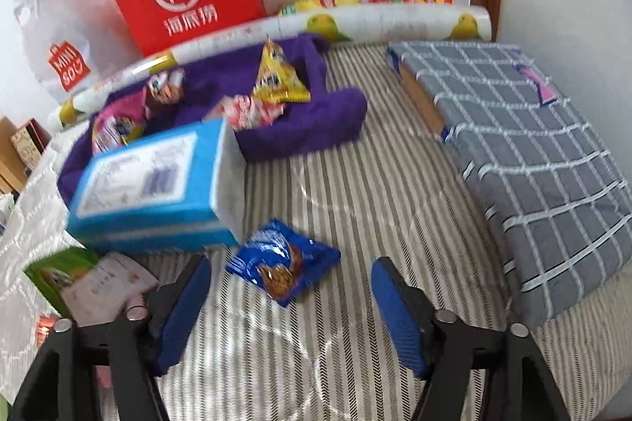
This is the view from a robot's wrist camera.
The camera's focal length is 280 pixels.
Query: Someone ordered these by distance from the lens, farthest first: the blue tissue pack, then the yellow packet at column 278, row 77. Is that wrong or correct?
Result: wrong
Query: If a laser dot intended for the blue tissue pack fell on the blue cookie packet at column 285, row 264, would the dot be off to the left or right of where it should be?
Result: right
Query: Which of the blue tissue pack or the blue cookie packet at column 285, row 264 could be slid left, as the camera sees it, without getting any closer to the other?
Result: the blue tissue pack
Query: Assuming identical actual sizes, which would cover more pixels: the yellow packet at column 278, row 77 or the blue tissue pack?
Result: the blue tissue pack
Query: If this photo were flipped upside down, would the yellow packet at column 278, row 77 appear above the blue cookie packet at column 285, row 264?
Result: no
